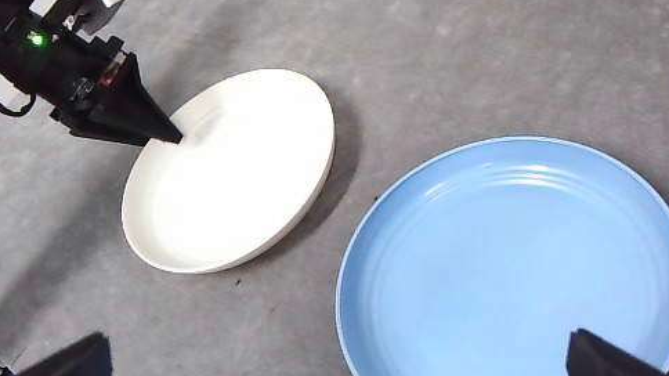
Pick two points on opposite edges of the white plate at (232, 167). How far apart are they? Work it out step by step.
Physical size ≈ 19.6 cm
Opposite edges: (143, 260), (318, 85)
Size in pixels = √((318 - 143)² + (260 - 85)²) = 247 px
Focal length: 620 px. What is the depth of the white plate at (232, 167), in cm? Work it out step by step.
Depth = focal length × physical size / size in pixels = 620 × 19.6 / 247 = 49.2 cm
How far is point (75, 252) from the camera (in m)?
0.568
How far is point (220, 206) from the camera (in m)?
0.513
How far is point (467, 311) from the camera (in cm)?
37.4
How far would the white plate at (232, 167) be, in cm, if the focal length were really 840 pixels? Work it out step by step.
Depth = focal length × physical size / size in pixels = 840 × 19.6 / 247 = 66.7 cm
